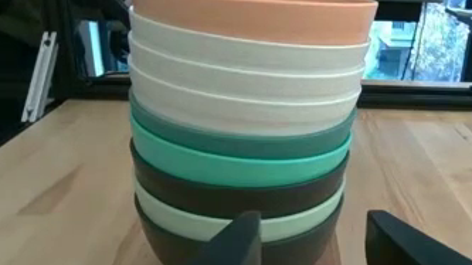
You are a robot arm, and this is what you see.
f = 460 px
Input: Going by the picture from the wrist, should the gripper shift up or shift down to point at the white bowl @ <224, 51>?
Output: up
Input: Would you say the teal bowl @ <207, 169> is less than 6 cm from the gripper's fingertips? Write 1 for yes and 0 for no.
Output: 0
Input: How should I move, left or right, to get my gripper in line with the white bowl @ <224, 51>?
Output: left
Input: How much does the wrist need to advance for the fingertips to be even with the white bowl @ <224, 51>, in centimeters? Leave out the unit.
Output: 13.5
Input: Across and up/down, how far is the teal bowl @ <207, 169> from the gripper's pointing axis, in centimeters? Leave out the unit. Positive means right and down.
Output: (-4.7, 4.3)
